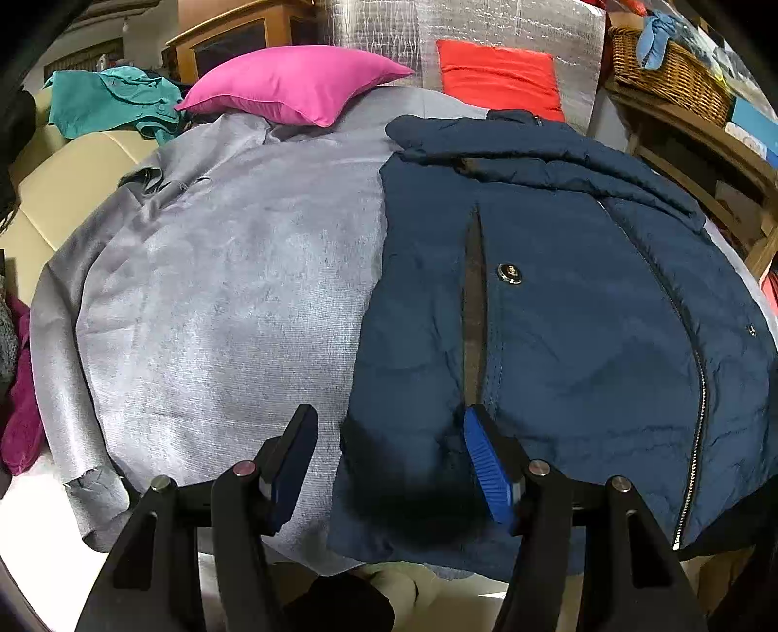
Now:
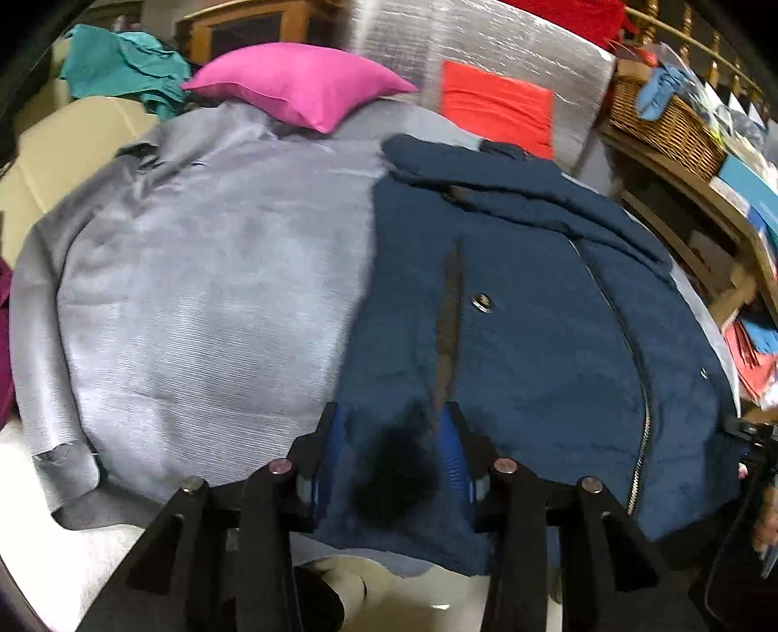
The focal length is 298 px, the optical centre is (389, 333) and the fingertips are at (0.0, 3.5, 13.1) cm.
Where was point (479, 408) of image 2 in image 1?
[517, 397]
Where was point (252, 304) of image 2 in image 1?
[262, 308]
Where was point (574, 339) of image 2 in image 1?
[615, 307]
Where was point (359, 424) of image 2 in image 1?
[380, 426]
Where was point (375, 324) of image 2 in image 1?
[391, 313]
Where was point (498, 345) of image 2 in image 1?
[532, 322]
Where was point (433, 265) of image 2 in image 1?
[450, 242]
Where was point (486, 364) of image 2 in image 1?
[520, 345]
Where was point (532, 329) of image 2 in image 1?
[569, 300]
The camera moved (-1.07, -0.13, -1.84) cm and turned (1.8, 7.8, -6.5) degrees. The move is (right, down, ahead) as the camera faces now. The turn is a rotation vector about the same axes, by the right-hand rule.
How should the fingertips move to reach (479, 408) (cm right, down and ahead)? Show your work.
Same point in image 1: (517, 397)
Lens distortion: too large to triangulate
Estimated depth ~ 14.3 cm
Right of the camera ~ 4.6 cm
Down from the camera ~ 3.8 cm
From the fingertips = (right, down, depth) - fingertips = (4.6, 3.8, 14.3) - (0.0, 3.5, 13.1) = (4.6, 0.3, 1.2) cm
Would closing now pinch that exact spot? maybe
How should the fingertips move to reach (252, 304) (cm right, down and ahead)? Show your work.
Same point in image 1: (262, 308)
Lens distortion: small
Corrected for the turn = (262, 308) rotated by (-1.8, -7.8, 6.5) degrees = (215, 298)
Shift in x = 215 - 252 = -37 px
Pixels from centre = 215 - 389 = -174 px
Depth = (focal length * move right - pixels from centre * move ahead) / shift = (298 * (-1.07) - (-174) * (-1.84)) / (-37) = (-318.86 - 320.16) / (-37) = -639.02 / (-37) = 17.3 cm
Right of the camera ~ -8.6 cm
Down from the camera ~ -1.8 cm
From the fingertips = (right, down, depth) - fingertips = (-8.6, -1.8, 17.3) - (0.0, 3.5, 13.1) = (-8.6, -5.3, 4.2) cm
Would closing now pinch that exact spot? no
